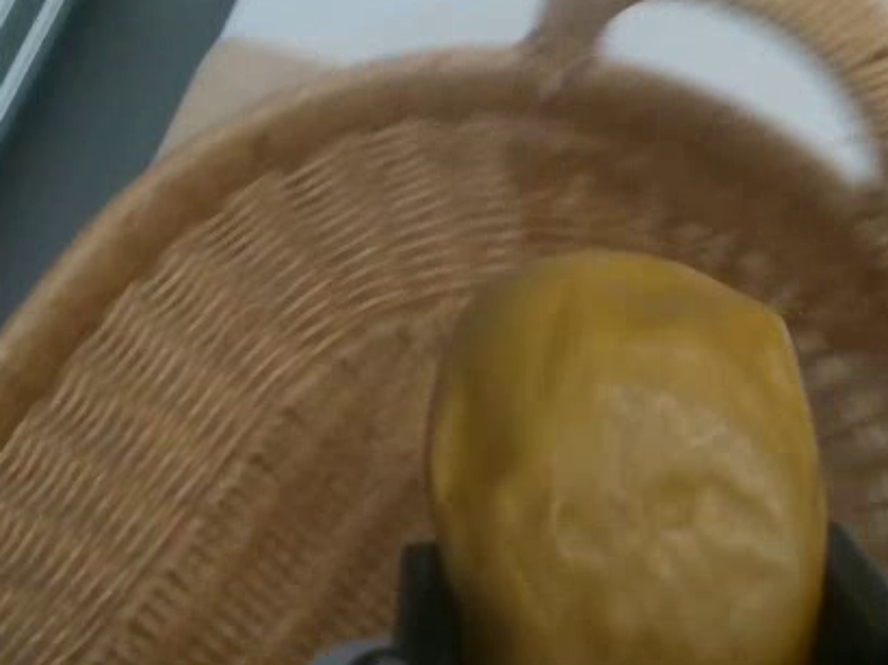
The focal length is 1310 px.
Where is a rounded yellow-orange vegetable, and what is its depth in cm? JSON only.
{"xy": [631, 503], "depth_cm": 15.3}
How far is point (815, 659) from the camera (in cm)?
16.3
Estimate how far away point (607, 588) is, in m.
0.15
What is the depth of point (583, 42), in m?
0.34
